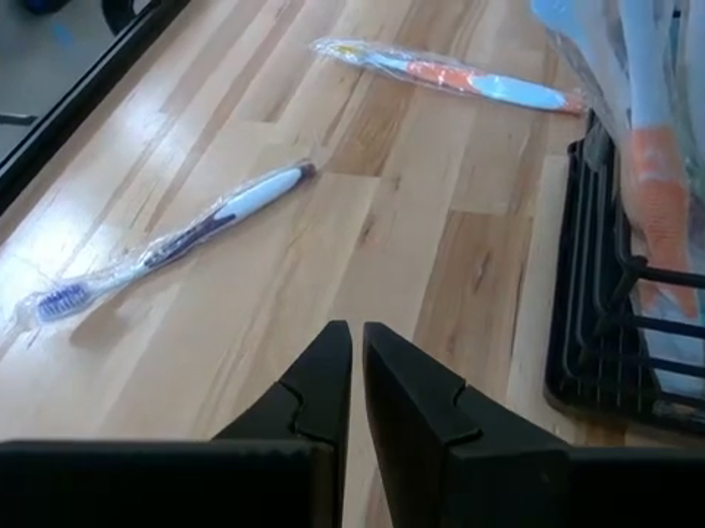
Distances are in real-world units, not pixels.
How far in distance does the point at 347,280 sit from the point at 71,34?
121.13 inches

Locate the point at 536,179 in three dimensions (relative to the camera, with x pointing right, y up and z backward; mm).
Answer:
(103, 47, -276)

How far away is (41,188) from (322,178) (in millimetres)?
226

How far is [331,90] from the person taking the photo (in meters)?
0.360

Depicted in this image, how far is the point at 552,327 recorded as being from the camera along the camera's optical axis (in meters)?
0.217

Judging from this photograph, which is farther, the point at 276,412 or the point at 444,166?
the point at 444,166

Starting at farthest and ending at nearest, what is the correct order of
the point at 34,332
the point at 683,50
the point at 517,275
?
the point at 34,332, the point at 517,275, the point at 683,50

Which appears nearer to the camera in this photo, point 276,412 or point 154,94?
point 276,412

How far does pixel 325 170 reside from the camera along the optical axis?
308mm

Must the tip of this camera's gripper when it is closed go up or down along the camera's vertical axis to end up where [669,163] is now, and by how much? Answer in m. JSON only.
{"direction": "up", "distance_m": 0.043}

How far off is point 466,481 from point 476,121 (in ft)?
0.958

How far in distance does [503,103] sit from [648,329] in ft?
0.716

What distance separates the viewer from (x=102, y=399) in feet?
0.768

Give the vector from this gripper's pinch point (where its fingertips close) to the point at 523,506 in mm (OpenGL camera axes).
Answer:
(14, -1, 68)

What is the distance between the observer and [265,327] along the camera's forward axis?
9.65 inches

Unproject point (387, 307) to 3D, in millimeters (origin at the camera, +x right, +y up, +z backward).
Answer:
(17, -22, -241)

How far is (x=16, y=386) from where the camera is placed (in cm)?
24.6

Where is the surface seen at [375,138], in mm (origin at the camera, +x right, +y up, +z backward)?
(14, 83, -318)

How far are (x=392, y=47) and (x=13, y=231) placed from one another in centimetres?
31.6

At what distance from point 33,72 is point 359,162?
2.811m

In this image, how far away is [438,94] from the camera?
0.336 meters

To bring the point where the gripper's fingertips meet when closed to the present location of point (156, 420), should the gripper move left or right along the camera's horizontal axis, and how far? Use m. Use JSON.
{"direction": "left", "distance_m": 0.096}

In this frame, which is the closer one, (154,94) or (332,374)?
(332,374)

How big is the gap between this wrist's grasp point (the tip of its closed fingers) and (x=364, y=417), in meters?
0.112

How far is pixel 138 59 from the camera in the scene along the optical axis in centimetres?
44.5

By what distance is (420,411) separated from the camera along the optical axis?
0.067m

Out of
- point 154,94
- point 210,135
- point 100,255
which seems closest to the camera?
point 100,255
